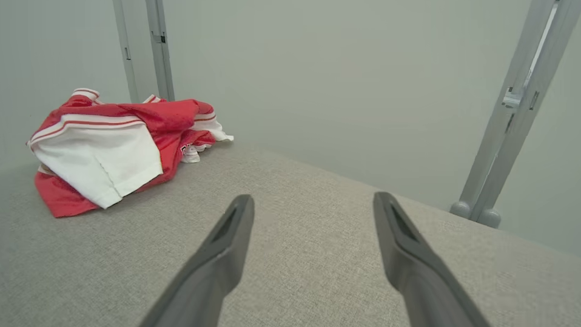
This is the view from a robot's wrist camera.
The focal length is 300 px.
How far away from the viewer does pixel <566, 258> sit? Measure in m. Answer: Approximately 0.329 m
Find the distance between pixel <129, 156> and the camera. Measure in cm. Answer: Approximately 37.9 cm
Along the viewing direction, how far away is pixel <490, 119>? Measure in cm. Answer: Approximately 58.9 cm
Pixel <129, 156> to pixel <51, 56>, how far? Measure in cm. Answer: Approximately 61.3 cm
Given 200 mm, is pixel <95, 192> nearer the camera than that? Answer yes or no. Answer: No
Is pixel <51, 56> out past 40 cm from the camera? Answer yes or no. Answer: Yes
